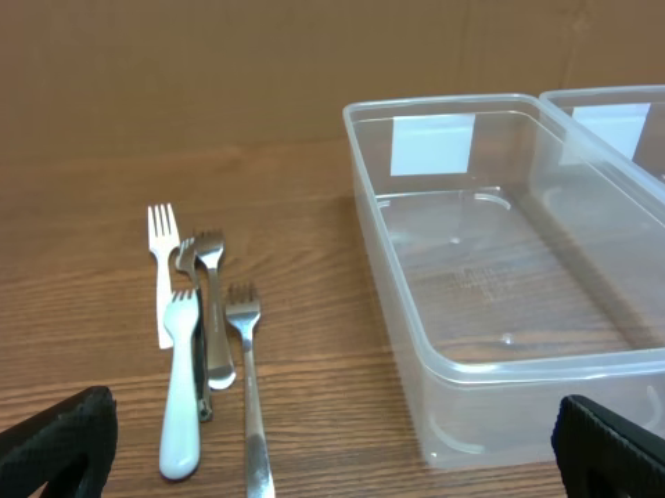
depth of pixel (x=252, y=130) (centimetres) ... 59
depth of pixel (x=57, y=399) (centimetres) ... 29
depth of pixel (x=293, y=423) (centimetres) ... 27
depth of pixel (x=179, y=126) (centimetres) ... 58
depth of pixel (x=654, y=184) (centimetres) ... 29
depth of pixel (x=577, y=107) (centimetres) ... 44
